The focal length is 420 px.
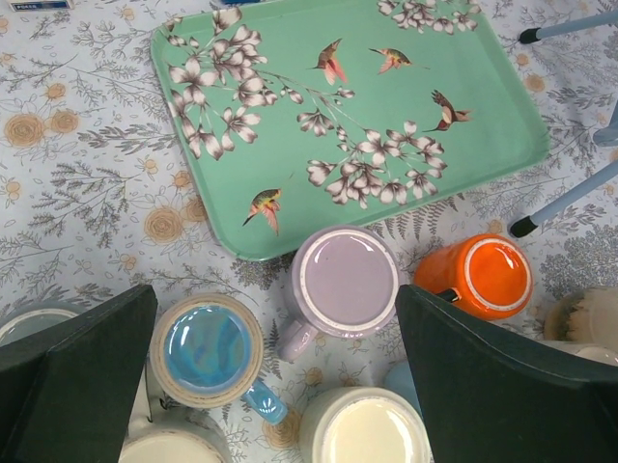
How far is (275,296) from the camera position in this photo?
436 millimetres

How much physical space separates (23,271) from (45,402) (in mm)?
386

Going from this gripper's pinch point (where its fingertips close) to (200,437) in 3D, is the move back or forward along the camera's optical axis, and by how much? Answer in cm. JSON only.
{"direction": "forward", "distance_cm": 13.9}

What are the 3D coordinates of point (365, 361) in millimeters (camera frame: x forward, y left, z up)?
(439, -59, -137)

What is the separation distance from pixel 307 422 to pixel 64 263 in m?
0.28

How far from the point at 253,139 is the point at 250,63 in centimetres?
10.2

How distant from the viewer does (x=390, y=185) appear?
49.7 cm

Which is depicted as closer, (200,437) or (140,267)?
(200,437)

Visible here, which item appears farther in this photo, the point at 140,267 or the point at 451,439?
the point at 140,267

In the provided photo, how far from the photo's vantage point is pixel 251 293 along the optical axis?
431mm

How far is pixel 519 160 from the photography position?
0.55 meters

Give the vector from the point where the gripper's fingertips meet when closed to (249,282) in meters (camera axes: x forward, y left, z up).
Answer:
(0.285, 0.052, -0.033)

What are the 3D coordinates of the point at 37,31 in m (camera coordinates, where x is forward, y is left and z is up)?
(0.457, 0.313, 0.231)

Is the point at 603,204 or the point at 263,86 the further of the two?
the point at 603,204

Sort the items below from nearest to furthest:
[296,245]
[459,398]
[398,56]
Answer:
[459,398] < [296,245] < [398,56]

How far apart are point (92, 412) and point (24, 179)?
0.41 m

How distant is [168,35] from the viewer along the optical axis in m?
0.48

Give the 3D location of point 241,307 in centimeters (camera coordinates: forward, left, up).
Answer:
(31.7, 5.2, -5.8)

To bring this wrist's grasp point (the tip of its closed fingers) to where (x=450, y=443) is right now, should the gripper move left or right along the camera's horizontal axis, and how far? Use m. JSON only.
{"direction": "right", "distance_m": 0.047}

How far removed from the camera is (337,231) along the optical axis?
37.9 cm

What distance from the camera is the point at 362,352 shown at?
441mm

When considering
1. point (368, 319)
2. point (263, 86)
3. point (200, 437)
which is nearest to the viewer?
point (200, 437)

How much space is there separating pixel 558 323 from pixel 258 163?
377mm

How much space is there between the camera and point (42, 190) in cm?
41.1

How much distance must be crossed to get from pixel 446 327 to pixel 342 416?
260 mm

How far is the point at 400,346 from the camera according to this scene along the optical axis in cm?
45.1

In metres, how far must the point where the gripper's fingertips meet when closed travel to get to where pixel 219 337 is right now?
0.17
